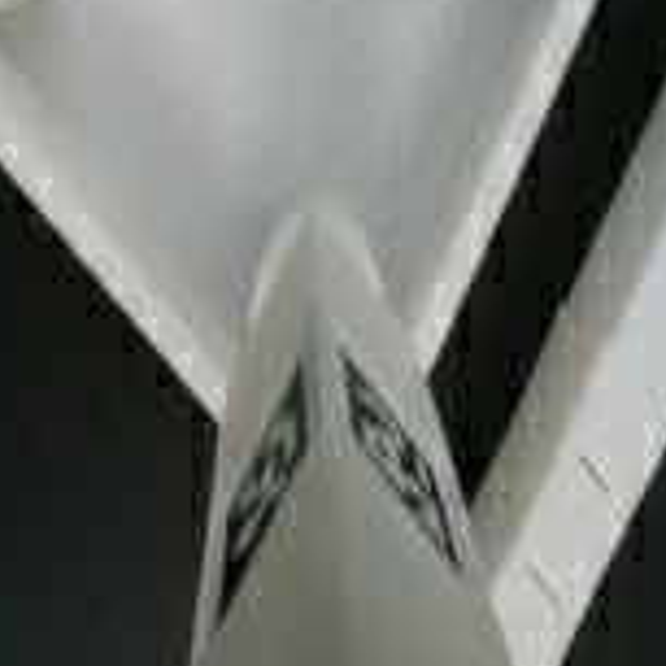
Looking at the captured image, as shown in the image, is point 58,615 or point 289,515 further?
point 58,615

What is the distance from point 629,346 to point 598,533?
27 millimetres

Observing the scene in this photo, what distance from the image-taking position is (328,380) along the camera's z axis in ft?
0.30

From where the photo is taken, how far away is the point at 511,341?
197 mm

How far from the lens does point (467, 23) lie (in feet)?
0.60

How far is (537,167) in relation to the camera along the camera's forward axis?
0.19 meters

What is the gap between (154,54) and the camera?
18.3 centimetres

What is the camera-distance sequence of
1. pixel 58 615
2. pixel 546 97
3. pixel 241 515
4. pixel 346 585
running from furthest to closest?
pixel 58 615, pixel 546 97, pixel 241 515, pixel 346 585

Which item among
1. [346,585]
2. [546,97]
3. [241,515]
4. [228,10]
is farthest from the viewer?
[228,10]

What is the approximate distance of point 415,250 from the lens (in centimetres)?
19.0

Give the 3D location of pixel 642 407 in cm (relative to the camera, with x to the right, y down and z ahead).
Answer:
(7.4, 1.0, 16.8)

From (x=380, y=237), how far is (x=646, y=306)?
2.60 inches

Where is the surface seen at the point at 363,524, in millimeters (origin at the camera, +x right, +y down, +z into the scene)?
(3, 12, 73)

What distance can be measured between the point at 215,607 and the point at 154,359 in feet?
0.36

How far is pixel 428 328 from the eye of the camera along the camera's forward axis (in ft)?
0.54

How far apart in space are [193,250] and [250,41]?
1.39 inches

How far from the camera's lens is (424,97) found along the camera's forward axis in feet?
0.61

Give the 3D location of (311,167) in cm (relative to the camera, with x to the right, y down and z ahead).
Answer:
(-0.6, -2.5, 18.8)

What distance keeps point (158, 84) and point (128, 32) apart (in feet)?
0.04

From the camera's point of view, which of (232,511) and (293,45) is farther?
(293,45)

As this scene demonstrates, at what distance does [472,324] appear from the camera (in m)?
0.20

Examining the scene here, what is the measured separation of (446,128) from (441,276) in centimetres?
3.3

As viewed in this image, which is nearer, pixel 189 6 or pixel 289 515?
pixel 289 515
